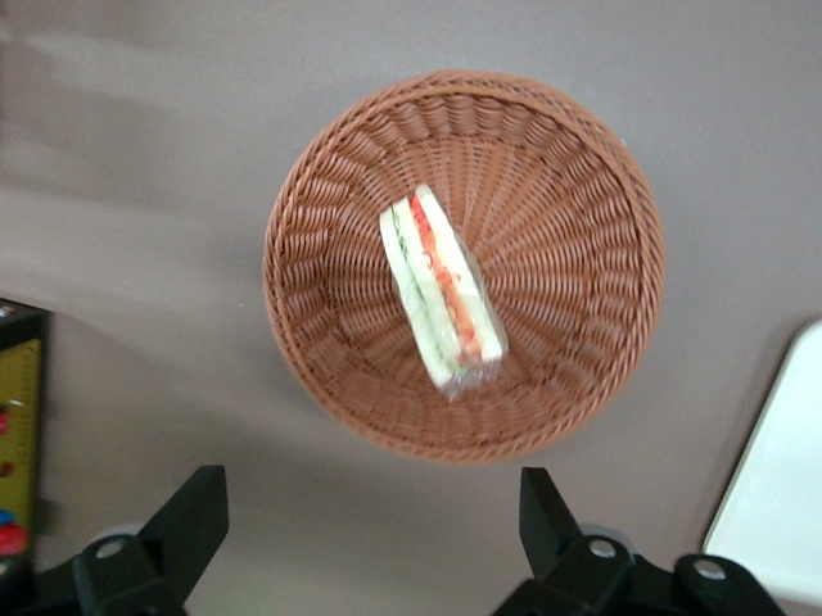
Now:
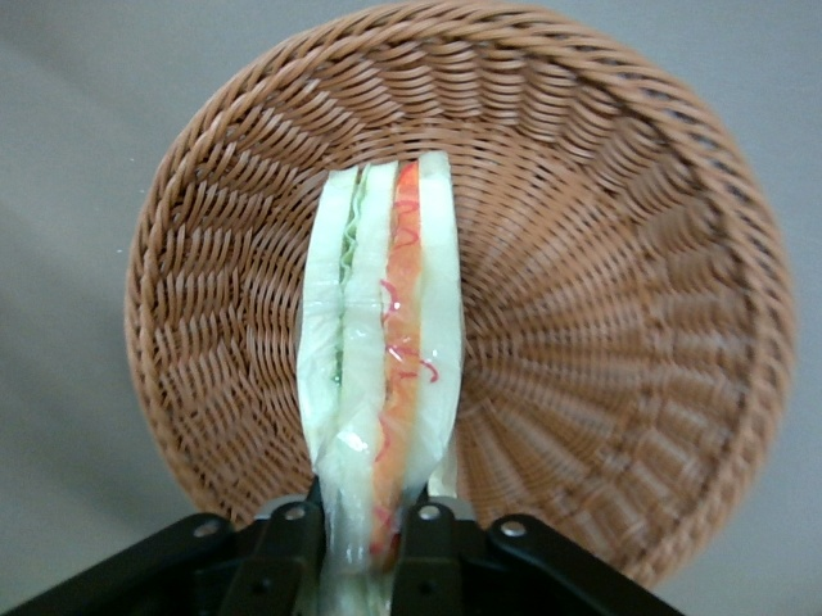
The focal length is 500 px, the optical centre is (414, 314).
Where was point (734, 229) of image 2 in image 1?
[587, 140]
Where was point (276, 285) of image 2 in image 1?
[349, 282]
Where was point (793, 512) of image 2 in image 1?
[714, 290]
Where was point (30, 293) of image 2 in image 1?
[193, 355]
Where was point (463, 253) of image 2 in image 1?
[452, 216]
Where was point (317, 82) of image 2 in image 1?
[336, 154]
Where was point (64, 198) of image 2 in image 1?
[196, 285]
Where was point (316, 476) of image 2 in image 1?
on the gripper
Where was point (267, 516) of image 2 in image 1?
on the gripper
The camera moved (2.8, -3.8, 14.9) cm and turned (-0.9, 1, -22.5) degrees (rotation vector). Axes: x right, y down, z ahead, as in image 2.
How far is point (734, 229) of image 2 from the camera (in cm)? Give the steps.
Same point in image 1: (587, 140)
Lens distortion: small
Corrected for the turn = (587, 140) rotated by (0.9, -1, 22.5) degrees = (633, 210)
Parallax in x = 633 - 734 = -101 px
Pixels from centre = 633 - 414 = 219 px
Depth = (focal length * move right - pixels from centre * move ahead) / parallax = (500 * 2.8 - 219 * 14.9) / (-101) = (1400 - 3263.1) / (-101) = -1863.1 / (-101) = 18.4 cm
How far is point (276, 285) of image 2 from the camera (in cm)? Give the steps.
Same point in image 1: (349, 282)
Lens distortion: small
Corrected for the turn = (349, 282) rotated by (0.9, -1, 22.5) degrees = (359, 250)
Parallax in x = 359 - 276 = 83 px
Pixels from centre = 359 - 414 = -55 px
Depth = (focal length * move right - pixels from centre * move ahead) / parallax = (500 * 2.8 - (-55) * 14.9) / 83 = (1400 - (-819.5)) / 83 = 2219.5 / 83 = 26.7 cm
